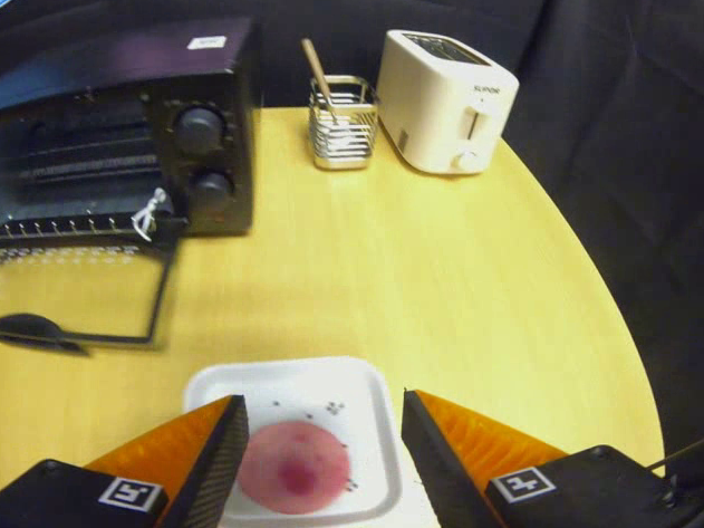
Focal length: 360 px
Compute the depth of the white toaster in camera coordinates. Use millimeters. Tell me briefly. About 366 mm.
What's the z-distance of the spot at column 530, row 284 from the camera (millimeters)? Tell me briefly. Maybe 375 mm.
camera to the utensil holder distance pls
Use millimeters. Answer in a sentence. The depth is 415 mm.
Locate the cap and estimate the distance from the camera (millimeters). The camera can't see the cap from here.
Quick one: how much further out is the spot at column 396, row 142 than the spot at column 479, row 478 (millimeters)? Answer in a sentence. It's 389 mm deeper.
